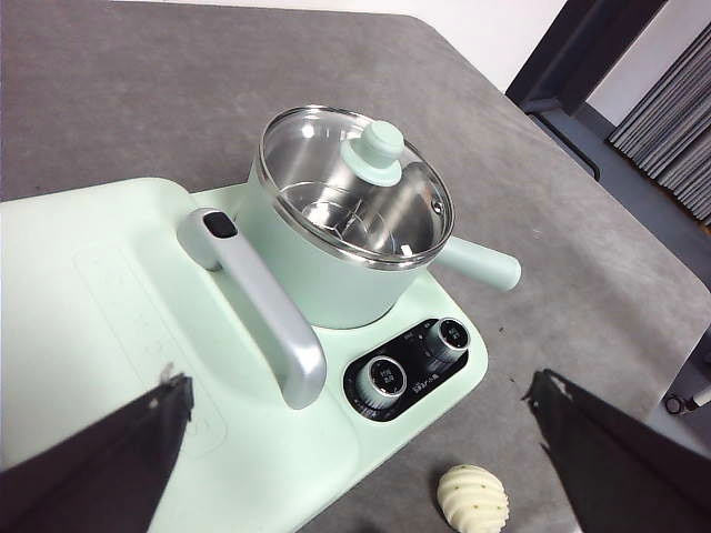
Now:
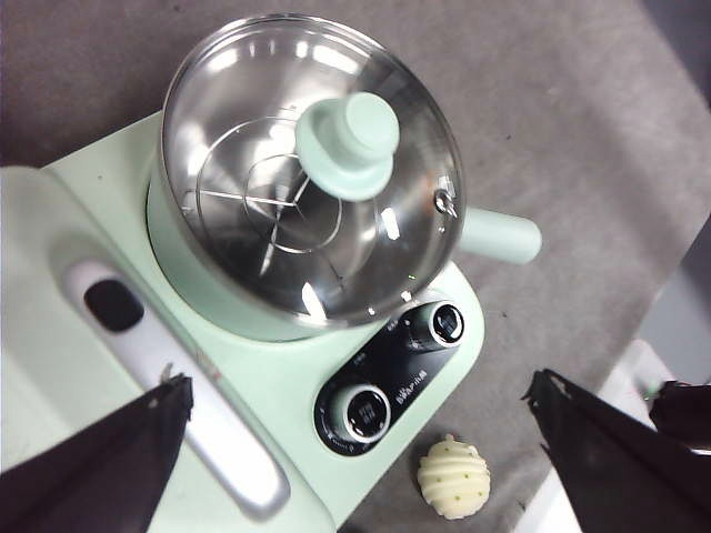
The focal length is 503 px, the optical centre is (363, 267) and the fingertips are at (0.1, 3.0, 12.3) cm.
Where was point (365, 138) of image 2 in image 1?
[383, 135]
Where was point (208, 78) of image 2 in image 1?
[286, 140]
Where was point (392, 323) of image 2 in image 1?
[408, 334]
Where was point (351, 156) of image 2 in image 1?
[376, 150]
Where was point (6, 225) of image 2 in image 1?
[153, 202]
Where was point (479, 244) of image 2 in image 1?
[464, 263]
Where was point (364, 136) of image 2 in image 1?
[383, 134]
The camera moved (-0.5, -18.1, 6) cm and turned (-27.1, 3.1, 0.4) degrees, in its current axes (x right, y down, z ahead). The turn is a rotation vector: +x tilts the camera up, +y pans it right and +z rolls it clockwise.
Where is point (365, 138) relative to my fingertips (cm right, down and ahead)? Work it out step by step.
Same point in image 1: (383, 135)
Lens distortion: small
Corrected for the turn = (383, 135) rotated by (27.1, -3.1, -0.4) degrees = (355, -183)
Parallax in y = -183 - 138 = -321 px
Pixels from centre = -183 - 267 = -450 px
Depth = (focal length × move down - pixels from centre × move ahead) / parallax = (503 × (-18.1) - (-450) × 6) / (-321) = (-9104.3 - (-2700)) / (-321) = -6404.3 / (-321) = 20.0 cm
Right of the camera = (x - centre x) × depth / focal length = (365 - 363) × 20.0 / 503 = 0.1 cm
Down from the camera = (y - centre y) × depth / focal length = (138 - 267) × 20.0 / 503 = -5.1 cm
Offset = (right, down, depth) - fingertips = (0.1, -5.1, 20.0) - (0.1, 3.0, 12.3) = (0.0, -8.1, 7.7) cm
Between the fingers? no
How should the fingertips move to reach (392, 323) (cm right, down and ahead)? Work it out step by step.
Same point in image 1: (408, 334)
Lens distortion: small
Corrected for the turn = (408, 334) rotated by (27.1, -3.1, -0.4) degrees = (381, 89)
Parallax in y = 89 - 323 = -234 px
Pixels from centre = 89 - 267 = -178 px
Depth = (focal length × move down - pixels from centre × move ahead) / parallax = (503 × (-18.1) - (-178) × 6) / (-234) = (-9104.3 - (-1068)) / (-234) = -8036.3 / (-234) = 34.3 cm
Right of the camera = (x - centre x) × depth / focal length = (392 - 363) × 34.3 / 503 = 2.0 cm
Down from the camera = (y - centre y) × depth / focal length = (323 - 267) × 34.3 / 503 = 3.8 cm
Offset = (right, down, depth) - fingertips = (2.0, 3.8, 34.3) - (0.1, 3.0, 12.3) = (1.9, 0.8, 22.0) cm
Between the fingers? no
